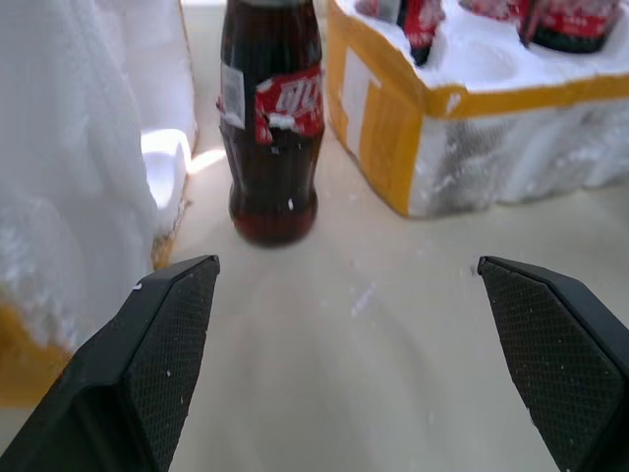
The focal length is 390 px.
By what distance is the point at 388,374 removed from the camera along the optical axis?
0.188 m

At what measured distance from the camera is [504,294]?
9.1cm

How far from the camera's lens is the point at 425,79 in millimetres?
203

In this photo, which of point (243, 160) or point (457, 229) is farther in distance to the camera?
point (457, 229)

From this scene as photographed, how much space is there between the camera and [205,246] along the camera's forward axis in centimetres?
24.3

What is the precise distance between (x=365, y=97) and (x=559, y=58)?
0.176m

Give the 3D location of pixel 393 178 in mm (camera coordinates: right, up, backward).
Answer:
(53, 39, -256)

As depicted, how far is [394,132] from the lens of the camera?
238 millimetres

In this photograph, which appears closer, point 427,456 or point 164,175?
point 427,456

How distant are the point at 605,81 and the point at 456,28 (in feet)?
0.331

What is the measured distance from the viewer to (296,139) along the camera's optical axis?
0.642ft

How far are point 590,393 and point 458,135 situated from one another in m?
0.177

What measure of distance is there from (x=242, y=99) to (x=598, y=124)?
0.745ft

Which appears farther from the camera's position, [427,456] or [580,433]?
[427,456]

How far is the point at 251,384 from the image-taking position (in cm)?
18.0

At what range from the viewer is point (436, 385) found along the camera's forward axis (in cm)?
18.4

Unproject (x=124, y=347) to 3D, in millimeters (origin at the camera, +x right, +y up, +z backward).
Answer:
(-30, -17, -60)

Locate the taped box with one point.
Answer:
(68, 147)
